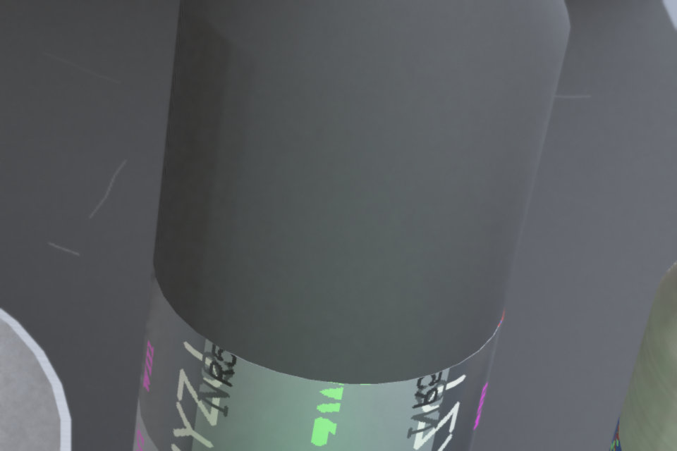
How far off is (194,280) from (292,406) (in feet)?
0.121

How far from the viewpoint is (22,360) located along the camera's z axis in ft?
1.908

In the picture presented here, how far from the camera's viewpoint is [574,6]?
0.956 metres

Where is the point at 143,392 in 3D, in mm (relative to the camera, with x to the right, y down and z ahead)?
(-49, 42, 473)

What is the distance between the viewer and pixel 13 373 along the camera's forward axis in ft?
1.917

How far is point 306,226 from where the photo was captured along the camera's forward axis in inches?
16.02

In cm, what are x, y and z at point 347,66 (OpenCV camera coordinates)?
(0.2, -3.3, 38.6)

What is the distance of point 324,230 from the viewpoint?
40.6 cm

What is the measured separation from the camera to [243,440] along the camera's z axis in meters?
0.444

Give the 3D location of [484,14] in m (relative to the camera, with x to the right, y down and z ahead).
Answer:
(0.030, -0.044, 0.391)

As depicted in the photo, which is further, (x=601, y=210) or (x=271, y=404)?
(x=601, y=210)

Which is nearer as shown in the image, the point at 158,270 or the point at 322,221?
the point at 322,221

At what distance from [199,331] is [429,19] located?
99mm

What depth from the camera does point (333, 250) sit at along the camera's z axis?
0.409 metres

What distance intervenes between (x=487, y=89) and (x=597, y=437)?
0.304m

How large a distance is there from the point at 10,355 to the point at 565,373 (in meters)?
0.220

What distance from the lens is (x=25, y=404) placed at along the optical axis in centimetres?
57.7

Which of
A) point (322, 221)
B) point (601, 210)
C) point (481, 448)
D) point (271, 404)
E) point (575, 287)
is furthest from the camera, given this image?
point (601, 210)

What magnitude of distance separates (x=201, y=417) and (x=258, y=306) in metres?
0.041

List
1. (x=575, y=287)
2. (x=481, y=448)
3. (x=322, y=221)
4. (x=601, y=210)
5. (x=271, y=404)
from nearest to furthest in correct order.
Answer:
1. (x=322, y=221)
2. (x=271, y=404)
3. (x=481, y=448)
4. (x=575, y=287)
5. (x=601, y=210)

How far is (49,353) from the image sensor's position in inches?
26.33

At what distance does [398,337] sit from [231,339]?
39mm
